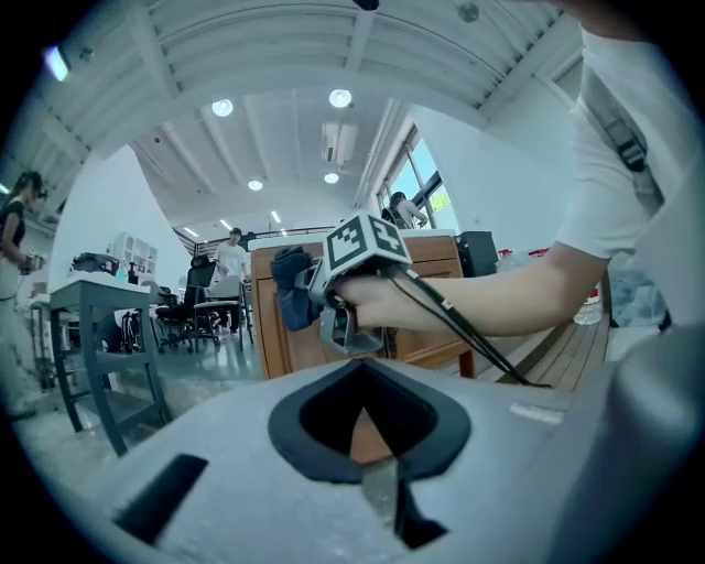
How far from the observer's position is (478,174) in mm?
1973

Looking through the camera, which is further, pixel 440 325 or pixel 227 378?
pixel 227 378

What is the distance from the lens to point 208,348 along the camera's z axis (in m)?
1.29

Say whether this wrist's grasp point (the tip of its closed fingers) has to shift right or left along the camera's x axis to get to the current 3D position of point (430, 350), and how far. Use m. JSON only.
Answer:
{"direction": "right", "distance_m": 0.187}

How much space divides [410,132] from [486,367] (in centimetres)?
543.2

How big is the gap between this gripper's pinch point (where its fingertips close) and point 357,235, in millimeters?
115

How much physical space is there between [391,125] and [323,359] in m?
5.53

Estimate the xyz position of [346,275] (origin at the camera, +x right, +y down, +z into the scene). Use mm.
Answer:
(-12, -2, 191)

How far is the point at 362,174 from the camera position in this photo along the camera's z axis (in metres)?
5.43

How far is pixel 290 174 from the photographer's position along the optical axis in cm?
593.9

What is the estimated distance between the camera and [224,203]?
5706mm

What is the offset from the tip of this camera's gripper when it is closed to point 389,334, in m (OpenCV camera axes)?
(0.070, 0.082, 0.271)

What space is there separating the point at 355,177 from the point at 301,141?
2448 millimetres

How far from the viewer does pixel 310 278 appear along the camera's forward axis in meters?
0.24

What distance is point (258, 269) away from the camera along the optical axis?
0.34 meters

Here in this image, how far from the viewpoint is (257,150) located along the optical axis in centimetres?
456.2

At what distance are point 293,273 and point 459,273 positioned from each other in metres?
0.46

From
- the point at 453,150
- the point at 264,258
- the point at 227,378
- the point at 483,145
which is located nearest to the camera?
the point at 264,258

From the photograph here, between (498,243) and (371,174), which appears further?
(371,174)

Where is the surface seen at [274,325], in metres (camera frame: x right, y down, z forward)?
(-0.181, 0.106, 0.338)

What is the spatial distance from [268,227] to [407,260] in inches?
293.03

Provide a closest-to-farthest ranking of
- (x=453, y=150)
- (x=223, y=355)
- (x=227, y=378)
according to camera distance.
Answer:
(x=227, y=378) → (x=223, y=355) → (x=453, y=150)

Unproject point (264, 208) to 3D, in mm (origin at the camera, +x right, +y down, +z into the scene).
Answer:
(-3869, -2918, 6179)

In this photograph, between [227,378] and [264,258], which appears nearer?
[264,258]

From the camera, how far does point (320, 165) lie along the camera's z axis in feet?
18.69

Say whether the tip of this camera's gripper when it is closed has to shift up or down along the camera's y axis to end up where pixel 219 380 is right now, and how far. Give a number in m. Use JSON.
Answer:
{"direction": "down", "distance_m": 0.484}

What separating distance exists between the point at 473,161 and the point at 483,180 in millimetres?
373
